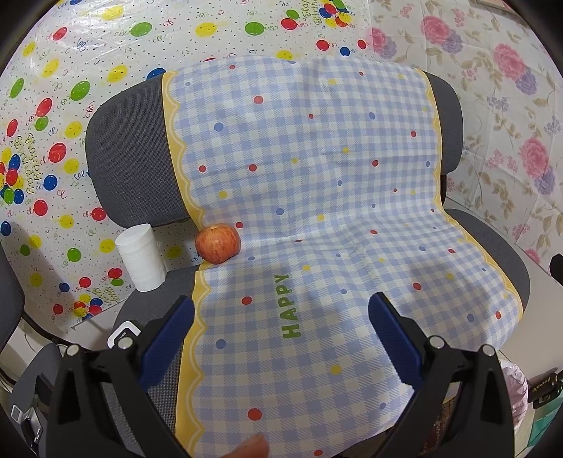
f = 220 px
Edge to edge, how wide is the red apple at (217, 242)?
The width across the red apple at (217, 242) works out to 8.0 centimetres.

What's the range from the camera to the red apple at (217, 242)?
The z-distance from the camera to the red apple at (217, 242) is 36.7 centimetres.

